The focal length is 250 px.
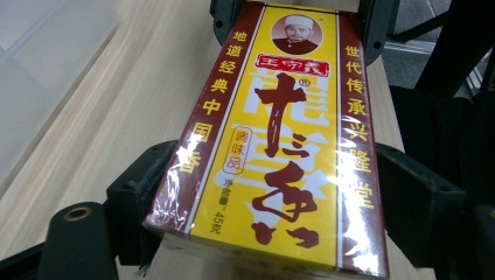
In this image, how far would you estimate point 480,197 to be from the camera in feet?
0.764

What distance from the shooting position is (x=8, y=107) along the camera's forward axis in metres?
0.126

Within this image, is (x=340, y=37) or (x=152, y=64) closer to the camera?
(x=340, y=37)

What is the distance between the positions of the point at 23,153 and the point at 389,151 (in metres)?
0.183

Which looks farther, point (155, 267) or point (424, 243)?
point (155, 267)

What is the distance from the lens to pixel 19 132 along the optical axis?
13.6 centimetres

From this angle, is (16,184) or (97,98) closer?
(16,184)

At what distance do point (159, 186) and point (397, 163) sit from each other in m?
0.067

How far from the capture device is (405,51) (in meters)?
1.215

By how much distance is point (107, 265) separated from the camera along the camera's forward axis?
4.5 cm

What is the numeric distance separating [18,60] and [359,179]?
0.162 metres

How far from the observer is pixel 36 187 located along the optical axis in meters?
0.138

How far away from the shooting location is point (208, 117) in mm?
77

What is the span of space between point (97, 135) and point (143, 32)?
10.7 cm

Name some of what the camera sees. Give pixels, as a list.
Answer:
- dark red side bands (175, 187)

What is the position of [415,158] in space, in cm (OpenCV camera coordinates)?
(18.2, 1.9, 27.4)

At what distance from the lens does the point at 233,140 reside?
72 mm

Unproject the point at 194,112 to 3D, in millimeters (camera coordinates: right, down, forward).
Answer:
(-16, -9, 78)
